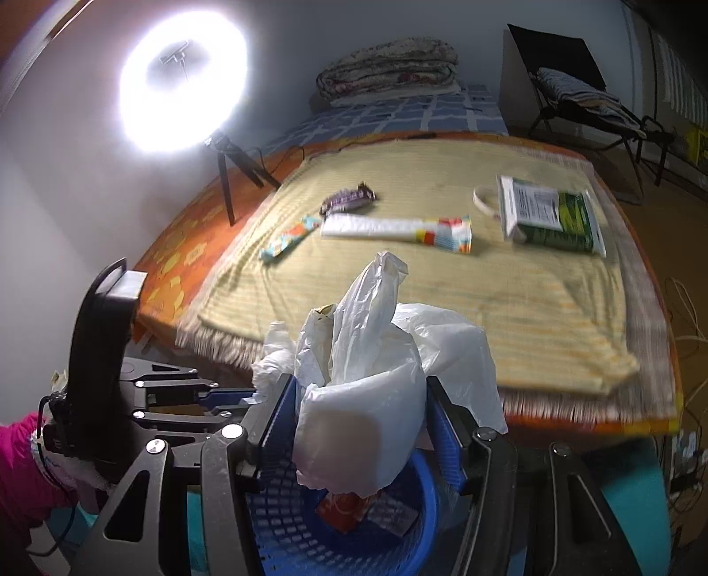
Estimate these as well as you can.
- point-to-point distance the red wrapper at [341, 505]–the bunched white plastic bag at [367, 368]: 43.7 cm.
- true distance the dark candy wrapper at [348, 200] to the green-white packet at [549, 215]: 27.7 cm.
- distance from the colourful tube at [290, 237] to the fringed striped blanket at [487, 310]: 27.8 cm.
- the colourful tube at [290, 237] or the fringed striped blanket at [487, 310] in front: The fringed striped blanket.
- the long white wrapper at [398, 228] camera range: 31.4 cm.
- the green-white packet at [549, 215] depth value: 25.0 cm.
